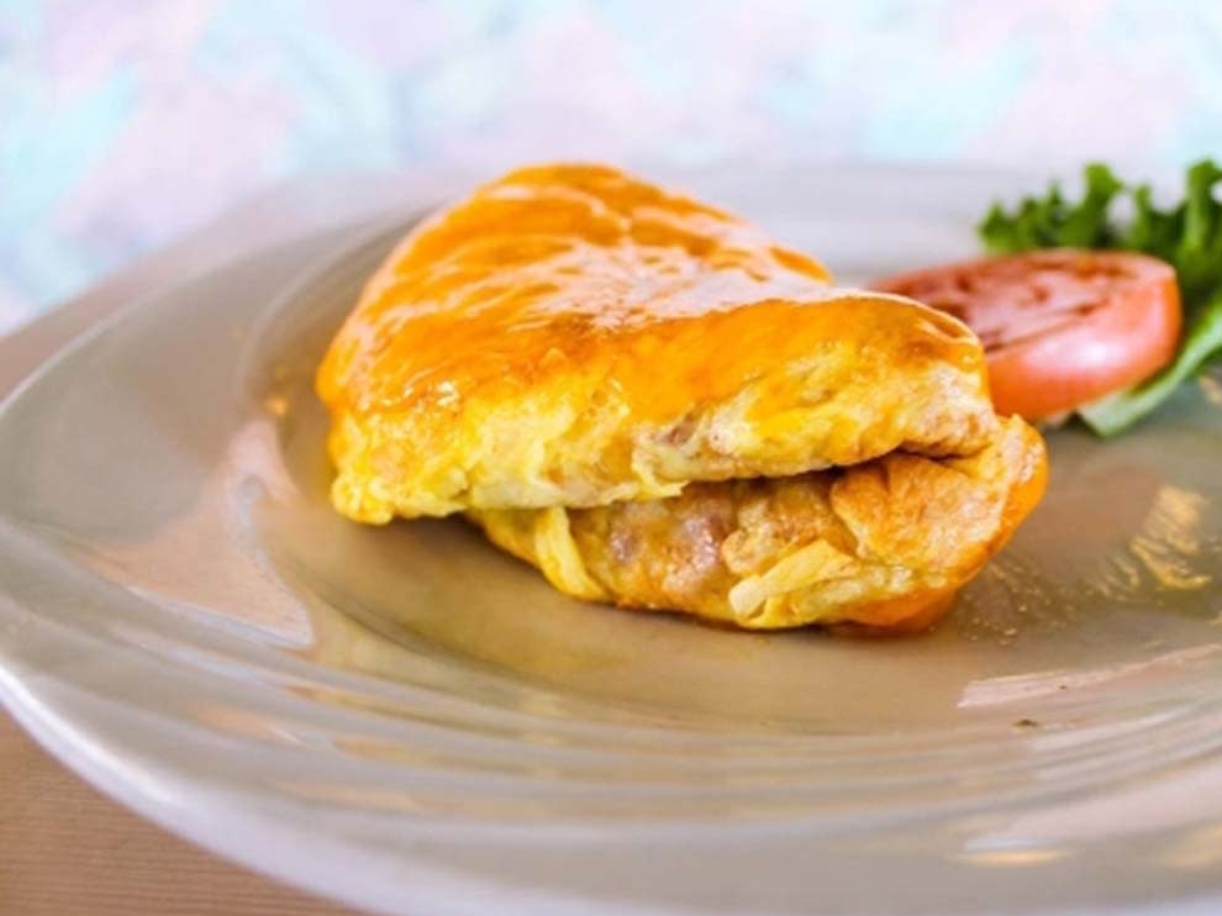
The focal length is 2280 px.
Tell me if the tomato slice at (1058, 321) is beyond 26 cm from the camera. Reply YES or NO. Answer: YES
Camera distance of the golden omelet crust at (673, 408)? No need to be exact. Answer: 38 cm
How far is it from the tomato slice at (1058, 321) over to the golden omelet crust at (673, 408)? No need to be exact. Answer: 14 cm
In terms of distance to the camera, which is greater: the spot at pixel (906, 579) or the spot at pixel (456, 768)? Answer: the spot at pixel (906, 579)
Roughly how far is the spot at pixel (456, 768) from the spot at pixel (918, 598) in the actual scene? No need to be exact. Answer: 10 cm
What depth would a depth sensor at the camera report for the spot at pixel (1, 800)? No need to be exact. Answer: 37 cm
